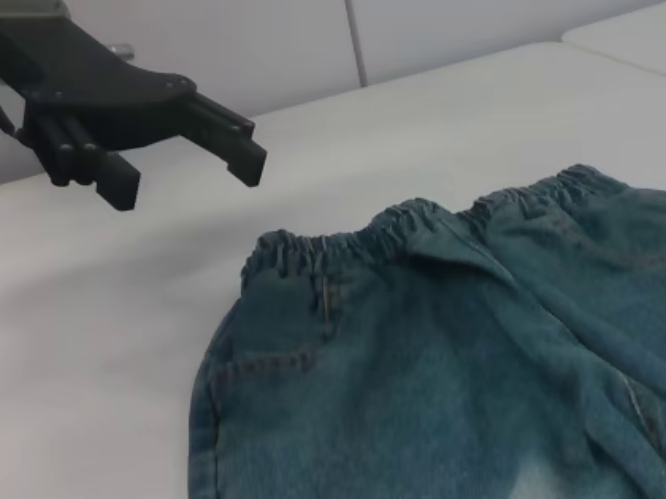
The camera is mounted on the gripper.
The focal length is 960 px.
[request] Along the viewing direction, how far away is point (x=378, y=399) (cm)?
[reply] approx. 43.0 centimeters
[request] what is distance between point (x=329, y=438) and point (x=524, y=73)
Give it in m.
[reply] approx. 0.523 meters
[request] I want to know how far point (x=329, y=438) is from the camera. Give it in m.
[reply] approx. 0.411 meters
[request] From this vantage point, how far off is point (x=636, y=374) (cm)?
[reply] approx. 38.6 centimeters
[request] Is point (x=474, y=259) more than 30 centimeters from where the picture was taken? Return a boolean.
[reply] true
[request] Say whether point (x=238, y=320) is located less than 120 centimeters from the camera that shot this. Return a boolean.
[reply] true
